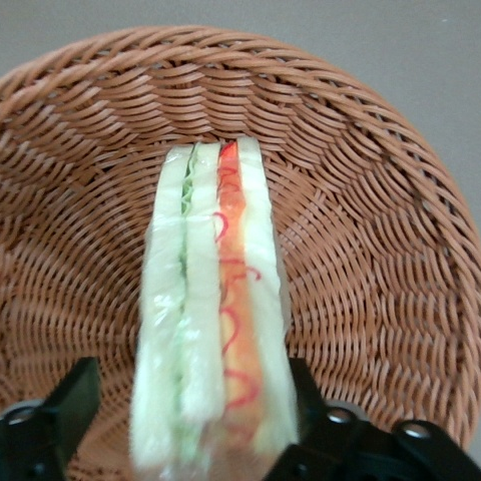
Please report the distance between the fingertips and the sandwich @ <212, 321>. Around 0.043 meters, I'd say.
